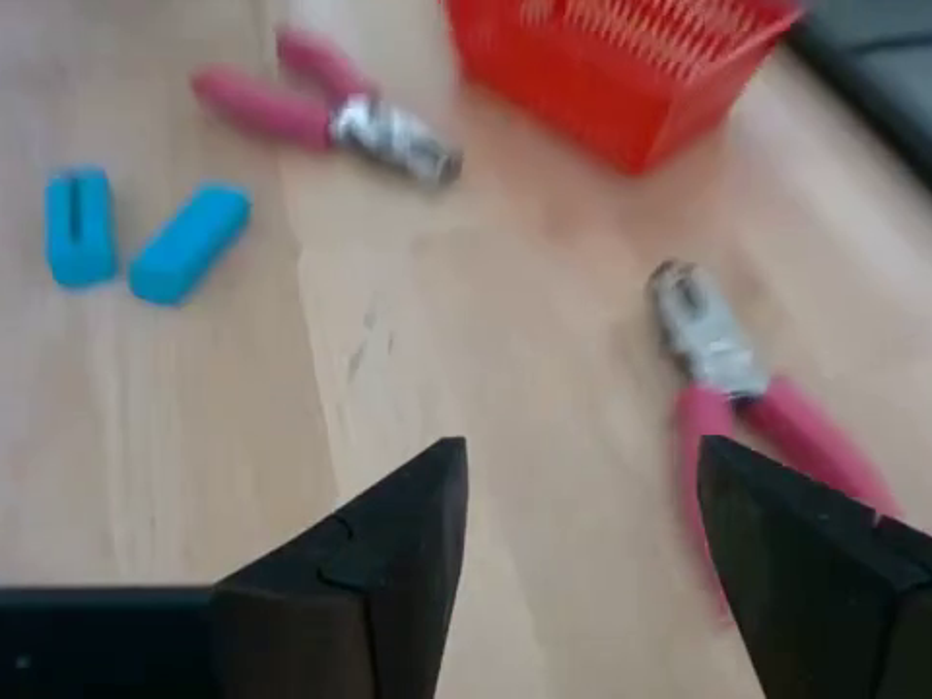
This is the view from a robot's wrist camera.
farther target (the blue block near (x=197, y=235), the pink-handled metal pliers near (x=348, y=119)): pink-handled metal pliers
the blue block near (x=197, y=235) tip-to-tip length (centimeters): 6
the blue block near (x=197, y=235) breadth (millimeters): 25
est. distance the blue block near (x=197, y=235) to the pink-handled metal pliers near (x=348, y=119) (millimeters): 88
